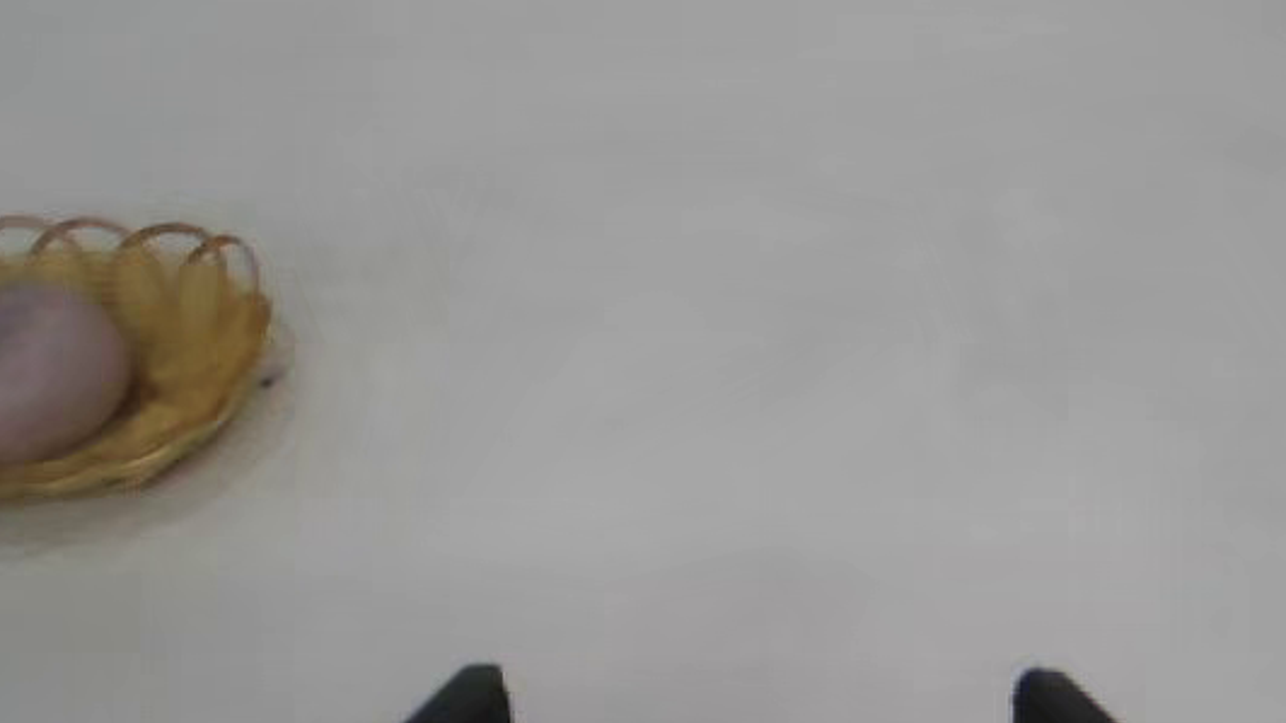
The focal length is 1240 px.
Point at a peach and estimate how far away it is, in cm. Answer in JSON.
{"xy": [39, 371], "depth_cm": 38.9}
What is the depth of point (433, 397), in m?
0.44
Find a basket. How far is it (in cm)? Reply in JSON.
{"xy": [192, 351], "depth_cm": 43.3}
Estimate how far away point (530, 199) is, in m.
0.50
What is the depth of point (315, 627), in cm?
37.6
